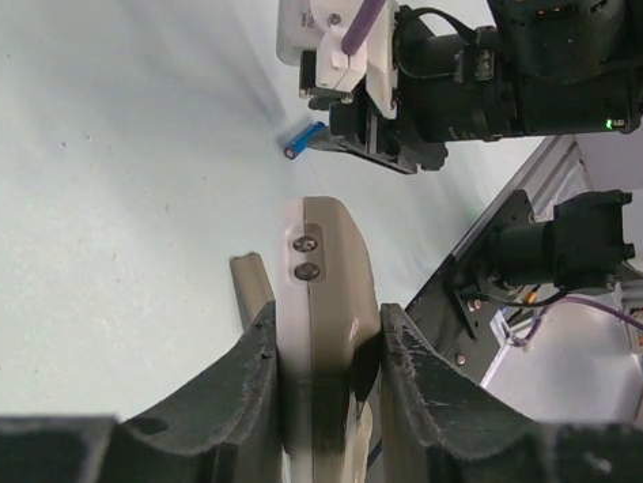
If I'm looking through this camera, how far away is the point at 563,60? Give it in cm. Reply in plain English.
The estimated depth of the point at 563,60 from the camera is 22.8 centimeters.
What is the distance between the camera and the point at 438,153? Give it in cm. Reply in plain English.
Along the camera's viewing axis, the point at 438,153 is 34.0 centimeters out.
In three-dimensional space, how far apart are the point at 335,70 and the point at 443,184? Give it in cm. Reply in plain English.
The point at 443,184 lies at a distance from the point at 335,70 of about 35.2 centimeters.
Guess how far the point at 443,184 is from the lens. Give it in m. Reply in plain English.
Along the camera's viewing axis, the point at 443,184 is 0.568 meters out.
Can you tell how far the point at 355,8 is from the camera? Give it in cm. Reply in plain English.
The point at 355,8 lies at roughly 24.0 centimeters from the camera.
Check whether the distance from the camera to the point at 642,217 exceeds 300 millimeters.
Yes
